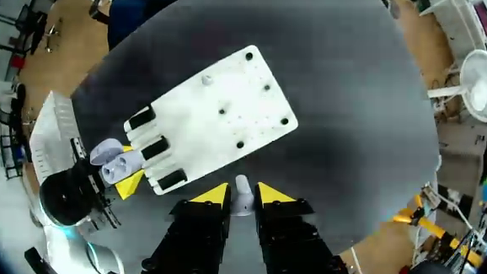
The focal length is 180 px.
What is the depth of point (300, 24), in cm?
28.9
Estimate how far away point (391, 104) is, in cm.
28.5
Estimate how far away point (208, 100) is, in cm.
29.0
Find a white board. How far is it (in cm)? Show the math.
Position in the image: (229, 110)
Edges: (186, 81), (230, 163)
Size in the image = √((230 - 186)² + (163 - 81)²) = 93 px
True size ≈ 15.9 cm
Depth = focal length · true size / size in the image = 180 · 15.9 / 93 = 30.8 cm
